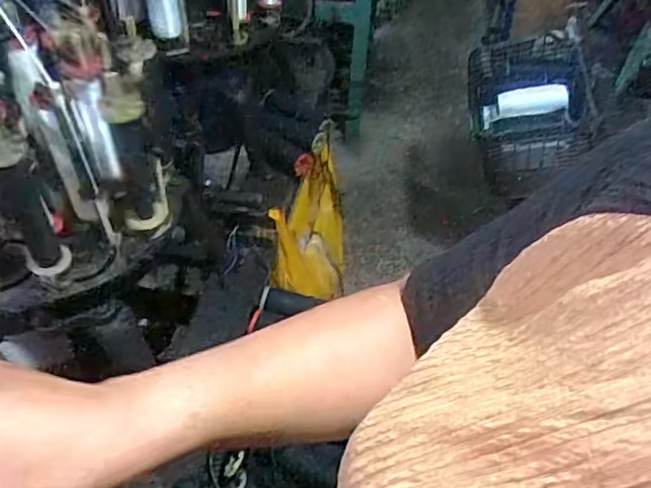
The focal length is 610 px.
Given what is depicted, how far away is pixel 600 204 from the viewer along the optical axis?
1.203 metres

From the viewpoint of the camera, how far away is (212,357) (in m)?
0.334

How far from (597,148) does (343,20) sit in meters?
0.851

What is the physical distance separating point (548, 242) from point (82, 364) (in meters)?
0.609

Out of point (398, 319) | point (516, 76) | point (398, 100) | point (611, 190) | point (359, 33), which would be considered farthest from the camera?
point (398, 100)

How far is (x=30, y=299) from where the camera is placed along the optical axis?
0.642 m

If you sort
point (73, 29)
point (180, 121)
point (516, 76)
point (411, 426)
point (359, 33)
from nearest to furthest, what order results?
point (411, 426), point (73, 29), point (180, 121), point (516, 76), point (359, 33)

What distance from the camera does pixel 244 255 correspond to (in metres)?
0.940

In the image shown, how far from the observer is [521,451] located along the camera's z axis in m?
0.234

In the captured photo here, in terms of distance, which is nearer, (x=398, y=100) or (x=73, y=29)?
(x=73, y=29)

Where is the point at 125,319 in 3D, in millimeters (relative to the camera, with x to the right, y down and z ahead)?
(-235, 88, 719)

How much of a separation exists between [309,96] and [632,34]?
0.592 meters

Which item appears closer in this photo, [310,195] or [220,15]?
[220,15]

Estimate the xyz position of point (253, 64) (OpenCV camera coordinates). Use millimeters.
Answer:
(-120, -298, 1019)

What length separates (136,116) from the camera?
1.892 ft

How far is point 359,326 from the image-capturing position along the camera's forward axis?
1.262ft

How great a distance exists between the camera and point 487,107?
4.145 ft

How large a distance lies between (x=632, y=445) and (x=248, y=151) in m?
0.997

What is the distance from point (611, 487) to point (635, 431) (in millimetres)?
21

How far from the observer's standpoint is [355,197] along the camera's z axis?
1828 millimetres

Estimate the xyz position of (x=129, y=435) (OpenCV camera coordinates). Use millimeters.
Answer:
(-89, 87, 278)

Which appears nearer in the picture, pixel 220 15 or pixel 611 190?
pixel 220 15

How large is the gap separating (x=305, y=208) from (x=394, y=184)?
2.515 ft
